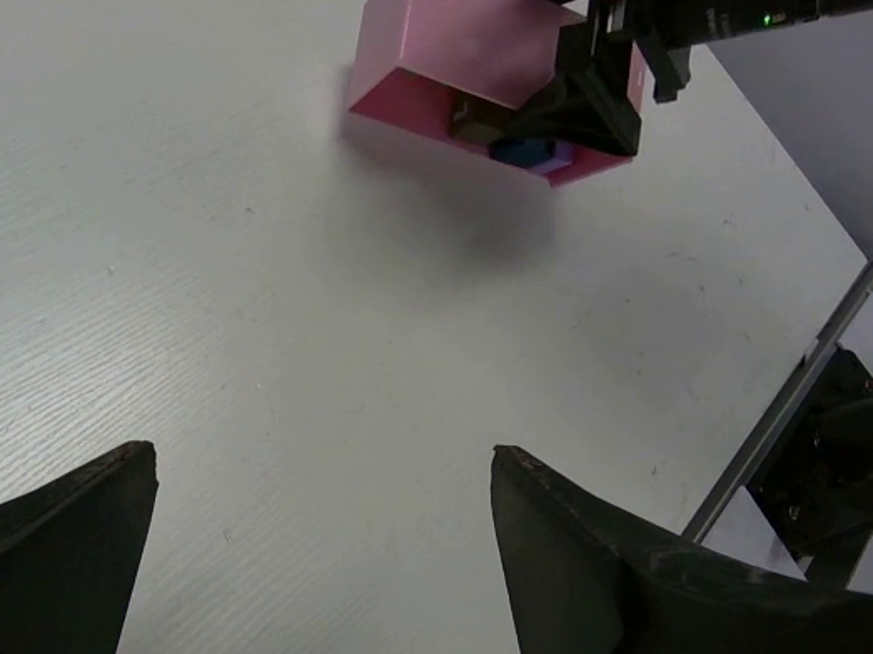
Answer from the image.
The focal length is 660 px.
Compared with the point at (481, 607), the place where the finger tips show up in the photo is higher.
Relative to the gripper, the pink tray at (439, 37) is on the right.
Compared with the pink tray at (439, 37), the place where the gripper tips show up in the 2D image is lower.
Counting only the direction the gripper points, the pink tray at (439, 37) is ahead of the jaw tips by 28 centimeters.
